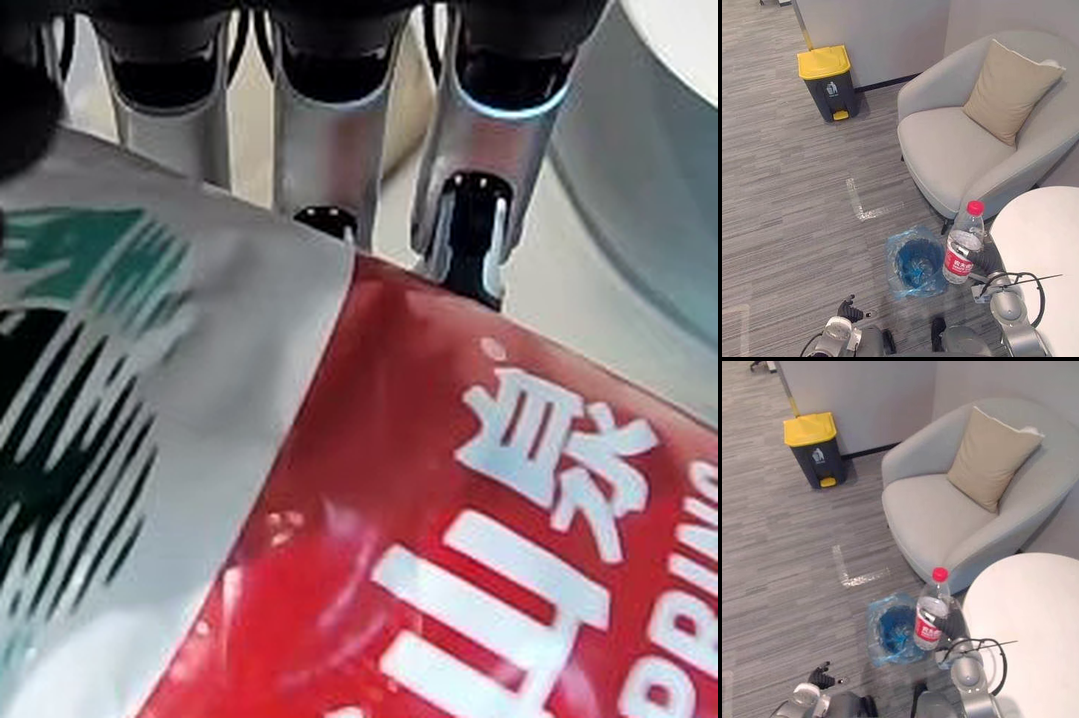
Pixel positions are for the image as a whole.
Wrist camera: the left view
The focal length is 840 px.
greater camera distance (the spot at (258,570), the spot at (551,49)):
the spot at (551,49)
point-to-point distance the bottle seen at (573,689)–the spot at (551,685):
0.2 cm
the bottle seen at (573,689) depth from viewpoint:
7.4 cm
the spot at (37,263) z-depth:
8.0 cm
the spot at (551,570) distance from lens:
7.8 cm
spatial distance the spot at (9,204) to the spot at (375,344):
4.0 cm
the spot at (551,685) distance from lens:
7.4 cm
